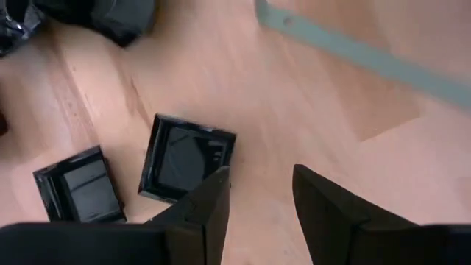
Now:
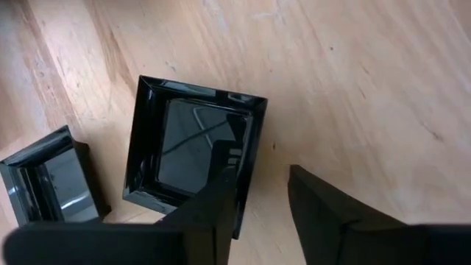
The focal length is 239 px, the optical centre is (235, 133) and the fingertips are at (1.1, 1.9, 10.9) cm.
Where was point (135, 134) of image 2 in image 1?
[148, 153]
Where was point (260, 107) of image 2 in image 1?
[235, 138]
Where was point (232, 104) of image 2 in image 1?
[214, 134]
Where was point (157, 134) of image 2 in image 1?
[161, 151]
